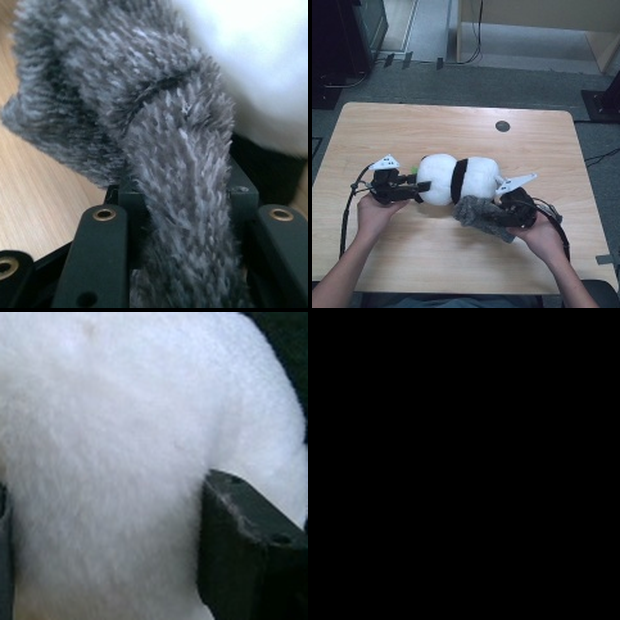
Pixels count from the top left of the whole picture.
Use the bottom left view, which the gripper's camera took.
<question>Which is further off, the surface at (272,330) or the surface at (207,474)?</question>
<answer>the surface at (272,330)</answer>
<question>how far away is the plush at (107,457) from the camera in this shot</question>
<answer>approx. 88 mm</answer>
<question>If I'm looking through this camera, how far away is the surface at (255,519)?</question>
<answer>approx. 81 mm</answer>
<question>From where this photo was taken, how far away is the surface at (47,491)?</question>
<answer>approx. 86 mm</answer>
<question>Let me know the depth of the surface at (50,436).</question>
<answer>approx. 87 mm</answer>
